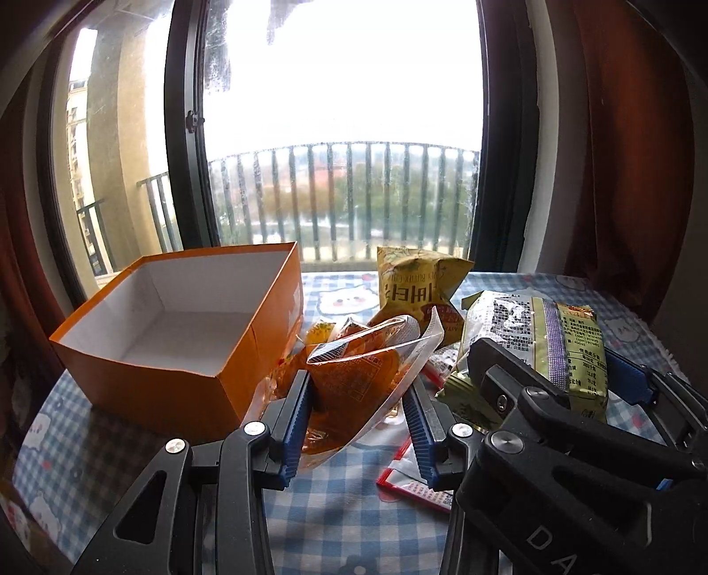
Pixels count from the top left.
Kindly provide the distance between the surface at (x=269, y=501) and the surface at (x=136, y=205). [cm] Round it.
Answer:
Around 254 centimeters.
How far does the surface at (x=326, y=201) lie from the point of view of this shot? [cm] Round it.
Answer:
The surface at (x=326, y=201) sits about 64 centimeters away.
the surface at (x=269, y=501) or the surface at (x=143, y=277) nearer to camera
Answer:
The surface at (x=269, y=501), by the look of it.
Does the surface at (x=554, y=151) fall at a range of less than 20 centimeters from the camera?
Answer:
No.
which of the surface at (x=288, y=206) and the surface at (x=136, y=205) does the camera see from farther away
Answer:
I think the surface at (x=136, y=205).
